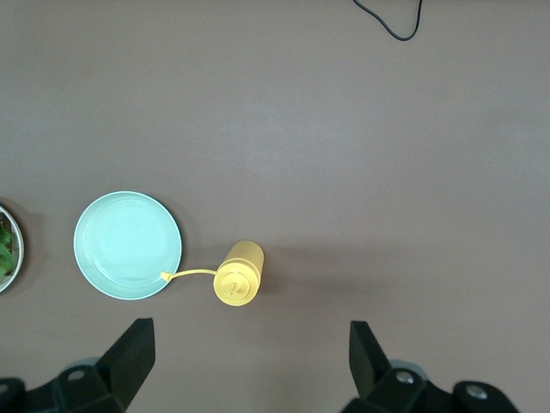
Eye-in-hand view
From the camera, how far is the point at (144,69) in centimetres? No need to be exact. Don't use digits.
Sixty centimetres
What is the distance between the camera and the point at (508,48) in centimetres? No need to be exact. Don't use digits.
Fifty-seven centimetres
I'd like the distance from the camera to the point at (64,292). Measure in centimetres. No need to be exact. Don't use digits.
Sixty-three centimetres
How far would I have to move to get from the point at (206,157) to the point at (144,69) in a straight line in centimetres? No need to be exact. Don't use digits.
Nineteen centimetres
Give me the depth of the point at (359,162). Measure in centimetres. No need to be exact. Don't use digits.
Sixty centimetres
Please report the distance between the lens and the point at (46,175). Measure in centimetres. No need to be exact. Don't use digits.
Sixty-two centimetres
